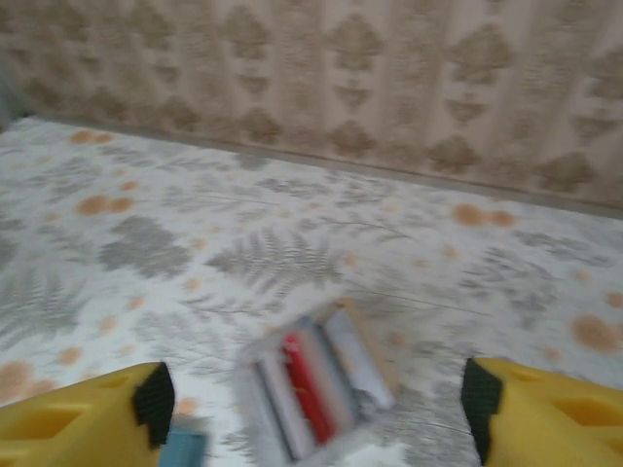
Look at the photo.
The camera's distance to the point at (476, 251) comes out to 44.1 cm.
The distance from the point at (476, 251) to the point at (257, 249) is 25.7 cm.
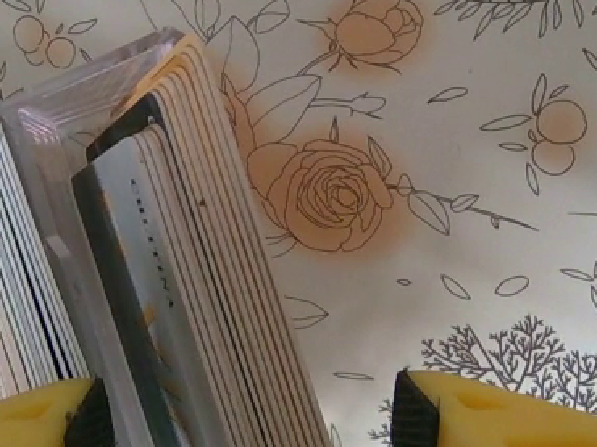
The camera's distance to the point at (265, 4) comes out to 14.5 cm.
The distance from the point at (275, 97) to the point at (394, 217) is 3.9 cm.
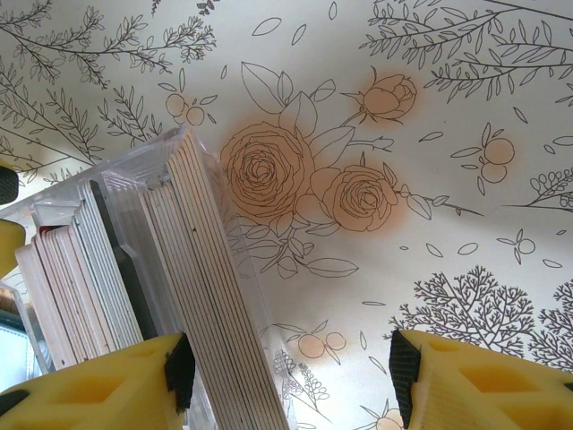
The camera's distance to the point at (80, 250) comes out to 10.6 cm.
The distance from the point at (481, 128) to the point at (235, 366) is 11.7 cm.
